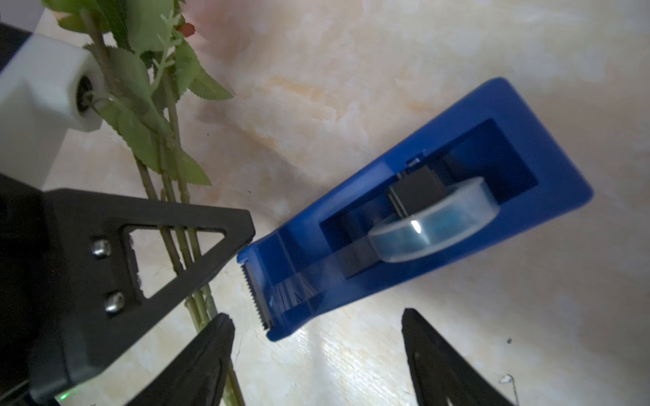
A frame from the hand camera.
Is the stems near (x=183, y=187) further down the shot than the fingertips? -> no
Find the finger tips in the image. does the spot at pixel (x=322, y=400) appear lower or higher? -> lower
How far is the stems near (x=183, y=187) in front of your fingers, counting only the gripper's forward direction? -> 5.7 cm
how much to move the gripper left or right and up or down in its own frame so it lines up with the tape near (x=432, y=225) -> right 4.4 cm; up 3.9 cm
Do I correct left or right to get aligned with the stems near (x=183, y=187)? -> left
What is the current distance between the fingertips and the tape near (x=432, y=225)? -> 6.0 cm
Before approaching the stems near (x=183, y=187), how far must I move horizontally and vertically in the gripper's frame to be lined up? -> left 7.9 cm; up 3.2 cm
